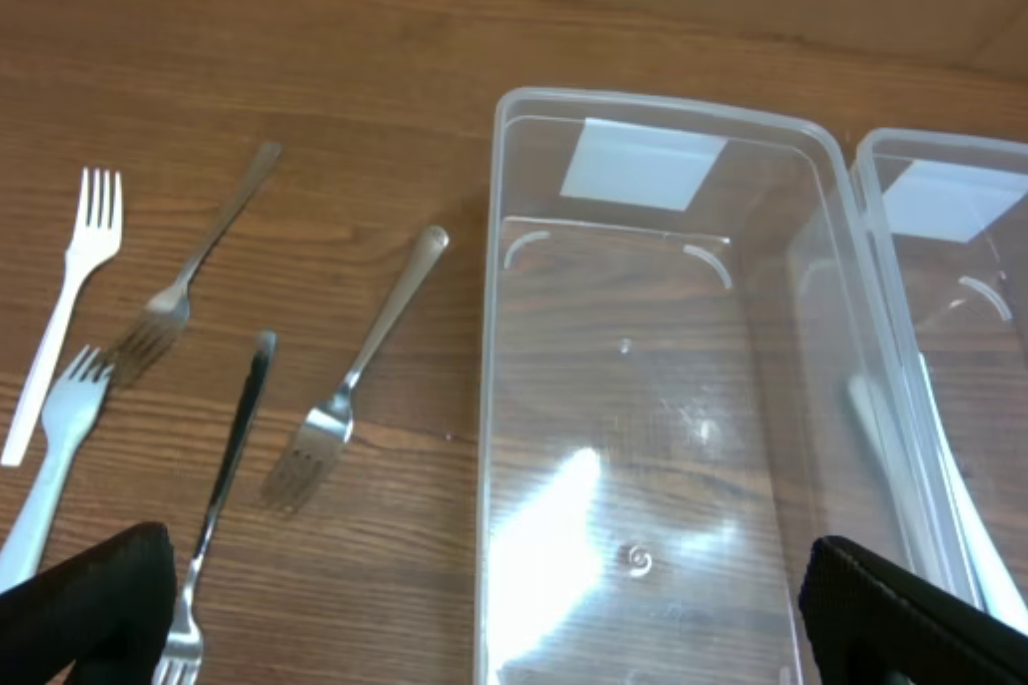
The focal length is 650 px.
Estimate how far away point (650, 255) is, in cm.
41.8
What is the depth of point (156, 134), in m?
0.415
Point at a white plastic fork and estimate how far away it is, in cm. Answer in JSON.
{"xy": [98, 224], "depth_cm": 37.8}
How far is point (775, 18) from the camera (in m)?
0.524
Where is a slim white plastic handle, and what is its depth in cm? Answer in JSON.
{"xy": [58, 325], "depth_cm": 34.8}
